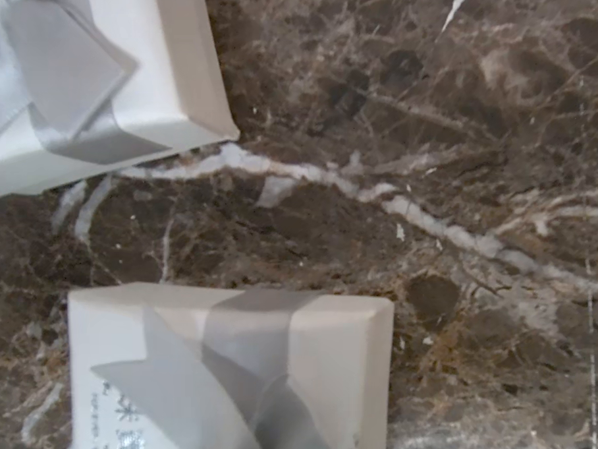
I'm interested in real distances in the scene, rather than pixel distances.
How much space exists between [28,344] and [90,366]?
0.226 ft

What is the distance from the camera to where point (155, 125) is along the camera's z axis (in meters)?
0.121

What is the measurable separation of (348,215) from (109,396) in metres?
0.077

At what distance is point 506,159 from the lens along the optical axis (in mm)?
127

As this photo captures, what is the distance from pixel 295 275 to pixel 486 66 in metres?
0.084

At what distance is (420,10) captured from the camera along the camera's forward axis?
13.7 cm

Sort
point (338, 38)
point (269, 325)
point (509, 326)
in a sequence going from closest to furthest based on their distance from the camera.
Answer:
point (269, 325) < point (509, 326) < point (338, 38)

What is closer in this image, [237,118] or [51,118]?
[51,118]

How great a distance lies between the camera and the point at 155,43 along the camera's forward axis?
0.119 m

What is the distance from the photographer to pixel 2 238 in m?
0.176

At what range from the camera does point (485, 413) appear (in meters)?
0.123

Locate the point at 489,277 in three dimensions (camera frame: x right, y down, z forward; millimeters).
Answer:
(58, 15, 126)

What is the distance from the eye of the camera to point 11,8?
12.3 cm

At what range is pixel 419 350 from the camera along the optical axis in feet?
0.430

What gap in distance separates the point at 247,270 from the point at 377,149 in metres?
0.055

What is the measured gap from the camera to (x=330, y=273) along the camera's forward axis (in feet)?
0.463

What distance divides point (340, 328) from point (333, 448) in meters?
0.026

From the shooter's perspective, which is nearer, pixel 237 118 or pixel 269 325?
pixel 269 325

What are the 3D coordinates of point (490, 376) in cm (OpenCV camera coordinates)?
(5.9, 4.3, 12.4)

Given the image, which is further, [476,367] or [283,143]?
[283,143]

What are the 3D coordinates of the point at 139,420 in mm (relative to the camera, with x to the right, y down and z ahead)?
(-36, 44, 112)

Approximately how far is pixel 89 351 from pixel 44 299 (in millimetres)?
64

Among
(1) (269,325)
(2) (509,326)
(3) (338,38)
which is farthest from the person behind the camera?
(3) (338,38)
